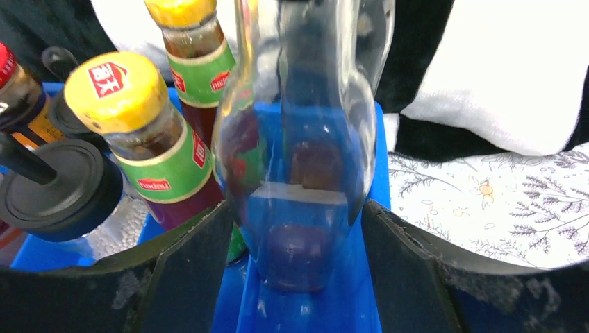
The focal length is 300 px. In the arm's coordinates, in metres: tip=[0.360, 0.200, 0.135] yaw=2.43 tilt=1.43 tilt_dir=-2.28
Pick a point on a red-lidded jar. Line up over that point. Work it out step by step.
Red-lidded jar: pixel (25, 123)
Spot straight below the gripper: (295, 206)
Error right in the picture: about -0.199 m
Error up in the picture: about 0.082 m
Picture right, in the arm's axes = (cos(yaw), sin(yaw)) = (cos(2.43), sin(2.43)) = (-0.757, 0.653)
Picture up, in the arm's axes = (-sin(yaw), cos(yaw)) = (-0.653, -0.757)
Move = error right * picture right + error up * picture up = -0.199 * (-0.757, 0.653) + 0.082 * (-0.653, -0.757) = (0.097, -0.192) m
Target = tip + move = (0.360, 0.200) + (0.097, -0.192) = (0.457, 0.008) m
Length of the move = sqrt(0.097^2 + (-0.192)^2) = 0.215 m
Lined up already (within 0.02 m)? 0.215 >= 0.02, so no
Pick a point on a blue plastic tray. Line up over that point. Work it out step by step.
Blue plastic tray: pixel (338, 310)
Spot straight below the gripper: (295, 206)
Error right in the picture: about 0.029 m
Error up in the picture: about -0.033 m
Picture right, in the arm's axes = (cos(yaw), sin(yaw)) = (cos(2.43), sin(2.43)) = (-0.757, 0.653)
Picture up, in the arm's axes = (-sin(yaw), cos(yaw)) = (-0.653, -0.757)
Move = error right * picture right + error up * picture up = 0.029 * (-0.757, 0.653) + (-0.033) * (-0.653, -0.757) = (0.000, 0.044) m
Target = tip + move = (0.360, 0.200) + (0.000, 0.044) = (0.360, 0.244) m
Length of the move = sqrt(0.000^2 + 0.044^2) = 0.044 m
Lined up already (within 0.02 m)? 0.044 >= 0.02, so no
